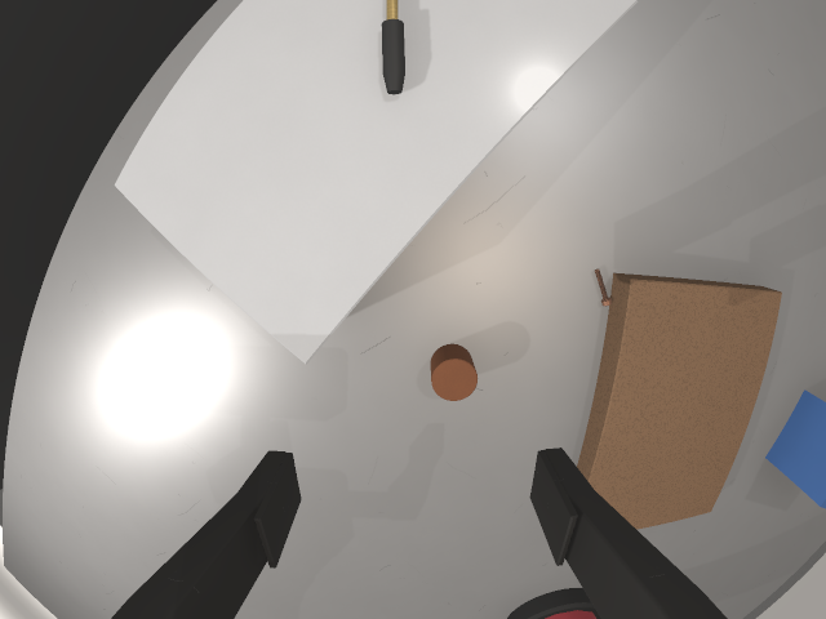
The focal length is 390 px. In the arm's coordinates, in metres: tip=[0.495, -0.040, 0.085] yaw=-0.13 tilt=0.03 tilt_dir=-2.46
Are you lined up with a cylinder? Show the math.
Cylinder: pixel (453, 373)
Where the gripper would land: (418, 364)
Gap right in the picture ≈ 0.017 m
Gap up in the picture ≈ 0.004 m
Picture right, in the arm's axes = (cos(yaw), sin(yaw)) = (cos(-0.13), sin(-0.13)) = (0.992, -0.130)
Picture up, in the arm's axes = (-sin(yaw), cos(yaw)) = (0.130, 0.992)
Move = gap right × picture right + gap up × picture up = 0.017 × (0.992, -0.130) + 0.004 × (0.130, 0.992) = (0.017, 0.002) m
Goal = tip + move = (0.495, -0.040) + (0.017, 0.002) = (0.512, -0.038) m
Length of the move = √(0.017² + 0.002²) = 0.017 m
Lined up (within 0.02 m)? 0.017 < 0.02, so yes
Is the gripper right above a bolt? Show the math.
Bolt: pixel (605, 298)
Where the gripper would land: (418, 364)
Gap right in the picture ≈ 0.100 m
Gap up in the picture ≈ 0.036 m
Picture right, in the arm's axes = (cos(yaw), sin(yaw)) = (cos(-0.13), sin(-0.13)) = (0.992, -0.130)
Picture up, in the arm's axes = (-sin(yaw), cos(yaw)) = (0.130, 0.992)
Move = gap right × picture right + gap up × picture up = 0.100 × (0.992, -0.130) + 0.036 × (0.130, 0.992) = (0.104, 0.023) m
Goal = tip + move = (0.495, -0.040) + (0.104, 0.023) = (0.599, -0.017) m
Length of the move = √(0.104² + 0.023²) = 0.107 m
Lined up (within 0.02 m)? 0.107 ≥ 0.02, so no
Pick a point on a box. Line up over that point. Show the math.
Box: pixel (328, 142)
Where the gripper would land: (418, 364)
Gap right in the picture ≈ -0.030 m
Gap up in the picture ≈ 0.103 m
Picture right, in the arm's axes = (cos(yaw), sin(yaw)) = (cos(-0.13), sin(-0.13)) = (0.992, -0.130)
Picture up, in the arm's axes = (-sin(yaw), cos(yaw)) = (0.130, 0.992)
Move = gap right × picture right + gap up × picture up = -0.030 × (0.992, -0.130) + 0.103 × (0.130, 0.992) = (-0.016, 0.106) m
Goal = tip + move = (0.495, -0.040) + (-0.016, 0.106) = (0.479, 0.066) m
Length of the move = √((-0.016)² + 0.106²) = 0.107 m
Lined up already (within 0.02 m)? 0.107 ≥ 0.02, so no
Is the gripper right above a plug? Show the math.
Plug: pixel (392, 49)
Where the gripper would land: (418, 364)
Gap right in the picture ≈ -0.007 m
Gap up in the picture ≈ 0.133 m
Picture right, in the arm's axes = (cos(yaw), sin(yaw)) = (cos(-0.13), sin(-0.13)) = (0.992, -0.130)
Picture up, in the arm's axes = (-sin(yaw), cos(yaw)) = (0.130, 0.992)
Move = gap right × picture right + gap up × picture up = -0.007 × (0.992, -0.130) + 0.133 × (0.130, 0.992) = (0.010, 0.133) m
Goal = tip + move = (0.495, -0.040) + (0.010, 0.133) = (0.505, 0.093) m
Length of the move = √(0.010² + 0.133²) = 0.133 m
Lined up (within 0.02 m)? 0.133 ≥ 0.02, so no
